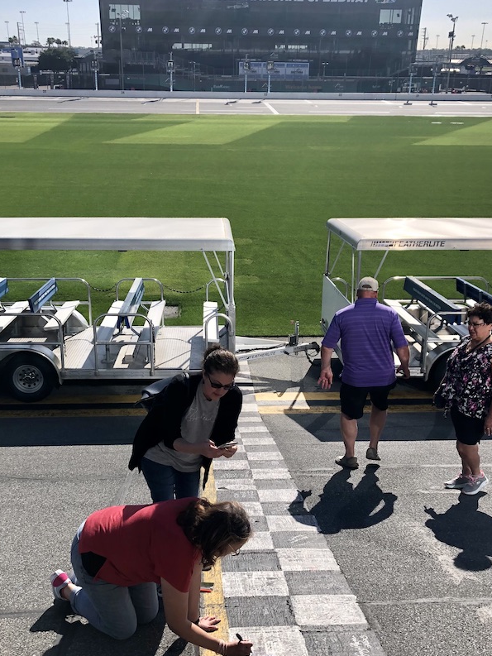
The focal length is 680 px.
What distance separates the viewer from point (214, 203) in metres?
22.2

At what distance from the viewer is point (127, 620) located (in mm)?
3885

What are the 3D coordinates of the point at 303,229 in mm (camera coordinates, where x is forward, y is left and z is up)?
(18561, -1575, 2676)

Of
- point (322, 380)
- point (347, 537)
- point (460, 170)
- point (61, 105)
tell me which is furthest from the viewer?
point (61, 105)

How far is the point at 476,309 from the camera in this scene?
576 cm

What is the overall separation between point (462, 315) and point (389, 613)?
5603 mm

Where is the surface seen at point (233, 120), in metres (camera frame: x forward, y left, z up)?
(58.79, 1.08, 17.81)

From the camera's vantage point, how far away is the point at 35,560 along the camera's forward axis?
4.85 m

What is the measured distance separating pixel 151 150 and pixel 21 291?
25.6 m

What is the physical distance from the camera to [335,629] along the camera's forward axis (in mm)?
4110

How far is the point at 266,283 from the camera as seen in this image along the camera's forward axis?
45.2 feet

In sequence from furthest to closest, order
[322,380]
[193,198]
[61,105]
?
[61,105] > [193,198] > [322,380]

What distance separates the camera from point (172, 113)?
65.0 m

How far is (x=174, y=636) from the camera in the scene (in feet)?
13.4

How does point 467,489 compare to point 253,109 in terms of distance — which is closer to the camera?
point 467,489

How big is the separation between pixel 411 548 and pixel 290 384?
4089 mm

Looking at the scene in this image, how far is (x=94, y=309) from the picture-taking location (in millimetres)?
11844

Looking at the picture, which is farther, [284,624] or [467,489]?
[467,489]

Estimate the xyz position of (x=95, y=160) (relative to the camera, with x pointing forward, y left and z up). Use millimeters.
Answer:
(32856, 7278, 8101)

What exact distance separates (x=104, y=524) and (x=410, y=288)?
25.5 feet

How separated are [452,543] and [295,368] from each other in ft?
15.2

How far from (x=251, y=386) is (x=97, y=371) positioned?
2.08 meters

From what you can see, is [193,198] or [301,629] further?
[193,198]
